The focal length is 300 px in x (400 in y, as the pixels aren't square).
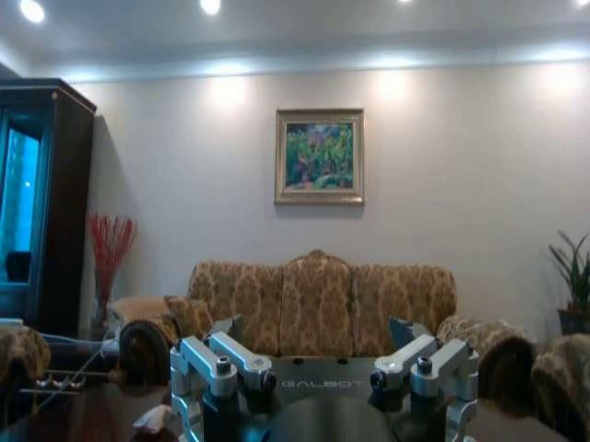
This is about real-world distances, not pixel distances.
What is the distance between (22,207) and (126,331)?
1.629 metres

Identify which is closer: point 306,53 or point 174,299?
point 174,299

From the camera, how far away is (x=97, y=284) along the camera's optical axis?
8.336 ft

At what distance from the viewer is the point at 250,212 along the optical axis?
2722 mm

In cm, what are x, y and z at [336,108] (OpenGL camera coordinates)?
(35.5, 80.7, -274.1)

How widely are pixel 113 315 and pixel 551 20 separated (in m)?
3.970

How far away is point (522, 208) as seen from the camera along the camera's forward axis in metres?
2.520

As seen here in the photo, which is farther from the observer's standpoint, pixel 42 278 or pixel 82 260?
pixel 82 260

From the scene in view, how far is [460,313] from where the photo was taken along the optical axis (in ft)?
8.050

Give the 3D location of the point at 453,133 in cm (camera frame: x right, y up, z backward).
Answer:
(137.2, 61.0, -264.3)

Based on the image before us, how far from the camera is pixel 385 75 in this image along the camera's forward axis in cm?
276.2

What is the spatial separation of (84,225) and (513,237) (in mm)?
3845

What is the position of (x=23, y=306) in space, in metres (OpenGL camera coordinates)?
(-2.184, -0.481, -2.366)

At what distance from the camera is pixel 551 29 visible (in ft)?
8.430

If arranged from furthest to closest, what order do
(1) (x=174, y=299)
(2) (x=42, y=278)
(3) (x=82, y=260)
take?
(3) (x=82, y=260), (2) (x=42, y=278), (1) (x=174, y=299)

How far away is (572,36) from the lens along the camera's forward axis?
2.597 m

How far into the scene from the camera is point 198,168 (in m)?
2.813

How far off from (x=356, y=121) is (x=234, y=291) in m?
1.534

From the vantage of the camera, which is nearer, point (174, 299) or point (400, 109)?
point (174, 299)

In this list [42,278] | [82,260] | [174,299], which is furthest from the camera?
[82,260]

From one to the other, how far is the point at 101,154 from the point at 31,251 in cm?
88.4

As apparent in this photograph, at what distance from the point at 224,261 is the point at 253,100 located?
3.818 feet

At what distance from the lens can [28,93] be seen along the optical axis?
8.264 feet
